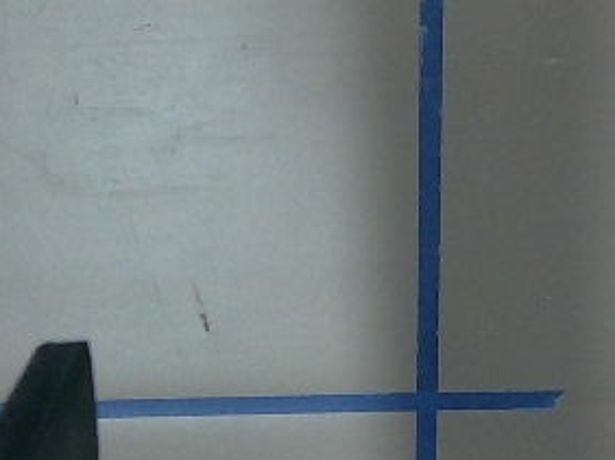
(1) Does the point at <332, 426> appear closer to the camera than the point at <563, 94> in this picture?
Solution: No
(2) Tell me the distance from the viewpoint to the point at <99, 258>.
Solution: 0.461 meters
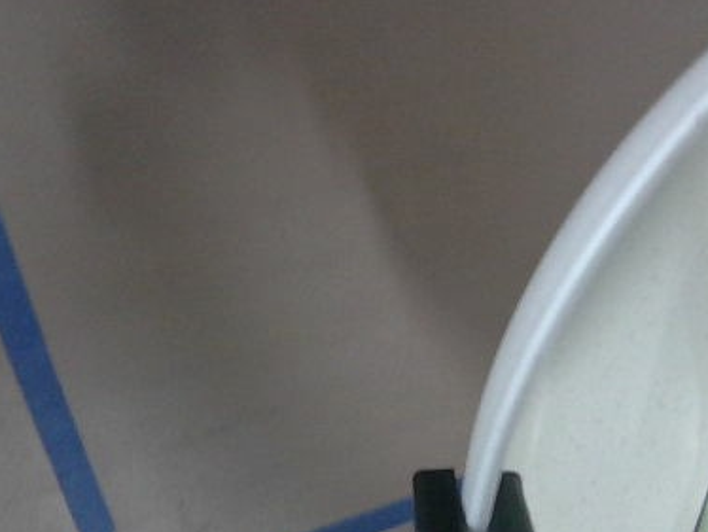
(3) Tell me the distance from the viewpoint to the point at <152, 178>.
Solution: 0.240 meters
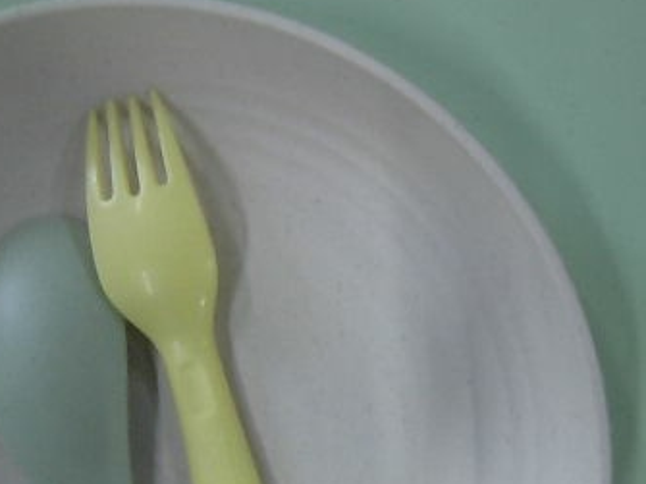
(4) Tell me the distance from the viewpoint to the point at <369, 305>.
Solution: 0.212 meters
